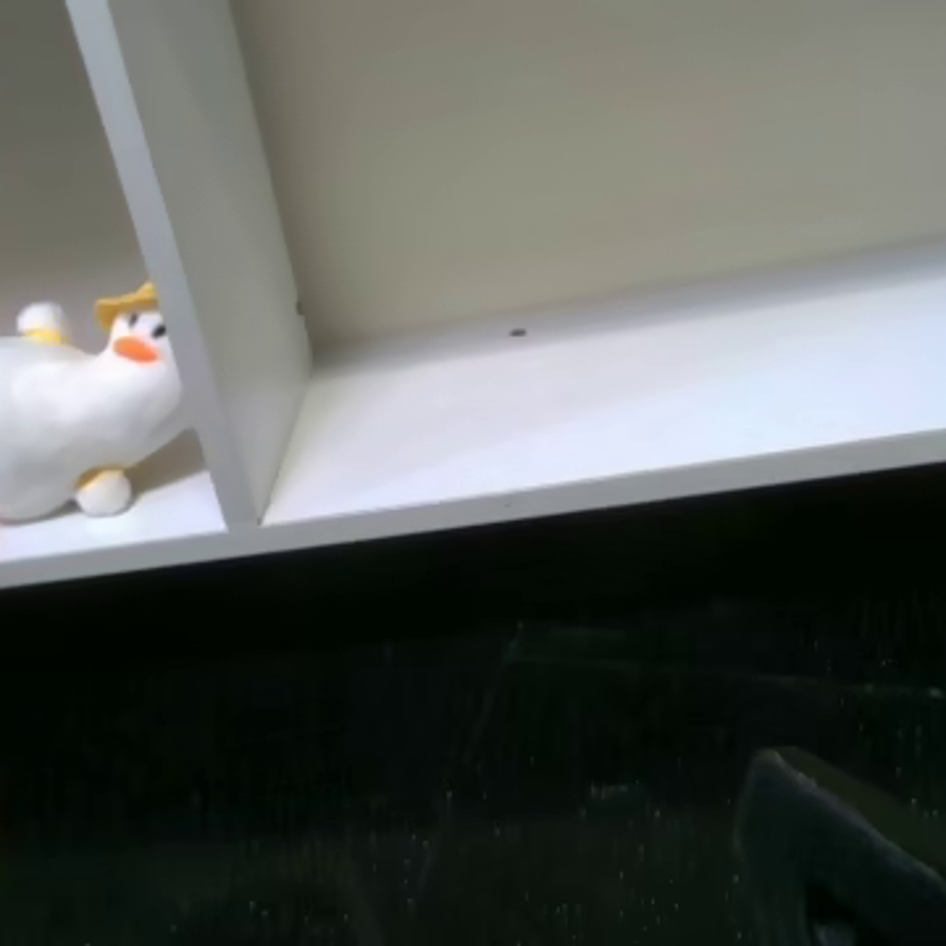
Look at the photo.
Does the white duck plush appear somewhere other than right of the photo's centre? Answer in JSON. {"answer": "yes"}
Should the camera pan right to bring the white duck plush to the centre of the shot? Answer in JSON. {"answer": "no"}
